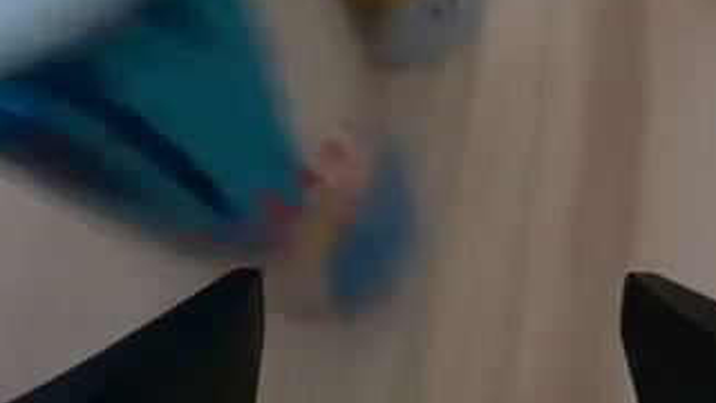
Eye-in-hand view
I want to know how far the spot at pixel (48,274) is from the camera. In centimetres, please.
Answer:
Close to 21 cm.
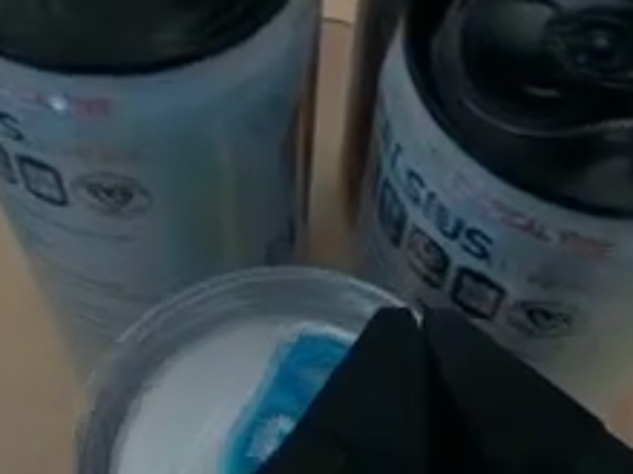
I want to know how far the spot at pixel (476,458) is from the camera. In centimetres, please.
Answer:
Close to 8 cm.
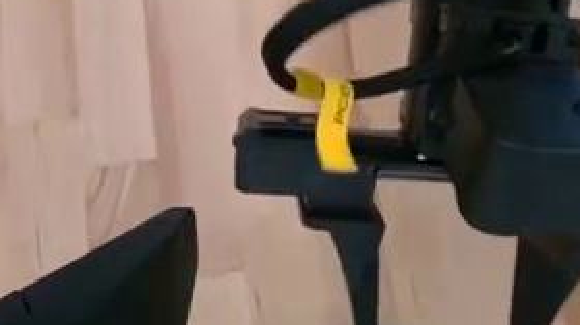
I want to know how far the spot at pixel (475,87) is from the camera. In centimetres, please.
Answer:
Close to 20 cm.
